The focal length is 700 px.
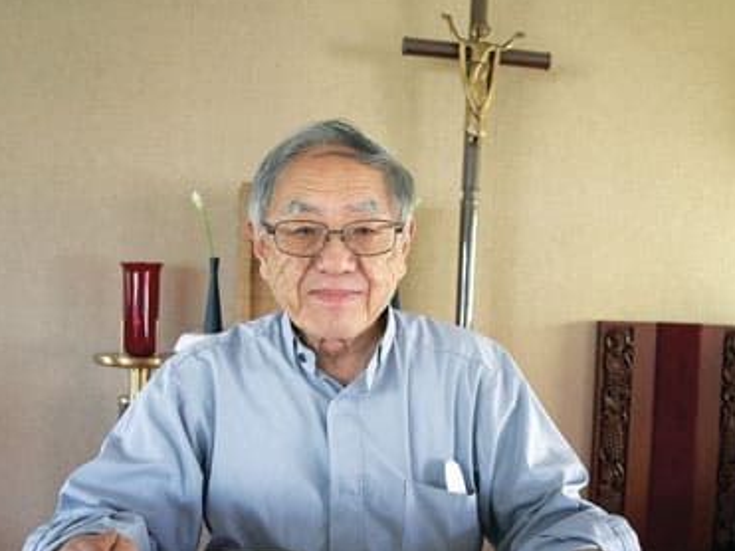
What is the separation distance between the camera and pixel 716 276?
10.5ft

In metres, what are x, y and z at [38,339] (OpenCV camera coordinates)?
(-1.28, 0.25, 2.61)

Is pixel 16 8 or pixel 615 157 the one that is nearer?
pixel 16 8

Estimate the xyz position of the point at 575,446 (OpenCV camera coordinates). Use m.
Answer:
(0.87, 0.73, 3.03)

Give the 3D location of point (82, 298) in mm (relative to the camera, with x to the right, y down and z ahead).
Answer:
(-1121, 89, 2658)

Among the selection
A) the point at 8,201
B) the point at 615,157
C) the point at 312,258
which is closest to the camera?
the point at 312,258

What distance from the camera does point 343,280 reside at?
46.4 inches

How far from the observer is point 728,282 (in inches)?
126

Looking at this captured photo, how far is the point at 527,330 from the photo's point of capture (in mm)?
3038

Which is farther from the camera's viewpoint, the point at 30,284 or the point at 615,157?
the point at 615,157

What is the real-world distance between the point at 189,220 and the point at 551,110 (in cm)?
158

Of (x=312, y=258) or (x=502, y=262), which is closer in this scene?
(x=312, y=258)

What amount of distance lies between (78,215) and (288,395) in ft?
6.04

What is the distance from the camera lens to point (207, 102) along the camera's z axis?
277 centimetres

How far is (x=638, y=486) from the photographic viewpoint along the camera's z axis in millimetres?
2953

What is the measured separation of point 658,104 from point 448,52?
1026 mm

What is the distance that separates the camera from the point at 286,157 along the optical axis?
1200mm

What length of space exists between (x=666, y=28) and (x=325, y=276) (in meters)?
2.63

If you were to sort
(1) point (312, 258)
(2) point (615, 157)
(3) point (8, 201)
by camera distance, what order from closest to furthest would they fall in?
1. (1) point (312, 258)
2. (3) point (8, 201)
3. (2) point (615, 157)

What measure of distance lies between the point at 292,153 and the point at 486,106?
66.9 inches

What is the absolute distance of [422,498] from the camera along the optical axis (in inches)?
45.1

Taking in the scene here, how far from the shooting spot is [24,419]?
259 centimetres

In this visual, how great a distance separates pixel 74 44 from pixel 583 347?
2409 mm
